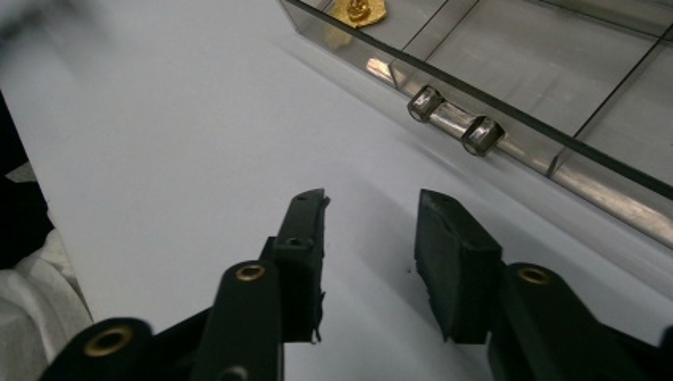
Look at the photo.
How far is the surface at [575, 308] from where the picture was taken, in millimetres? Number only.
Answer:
57
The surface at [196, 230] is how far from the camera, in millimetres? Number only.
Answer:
167
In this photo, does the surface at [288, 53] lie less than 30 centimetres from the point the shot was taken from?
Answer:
yes
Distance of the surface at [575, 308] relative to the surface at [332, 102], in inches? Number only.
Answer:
5.2
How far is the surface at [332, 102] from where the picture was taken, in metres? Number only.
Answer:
0.167
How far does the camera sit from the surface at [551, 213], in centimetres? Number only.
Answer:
11.6
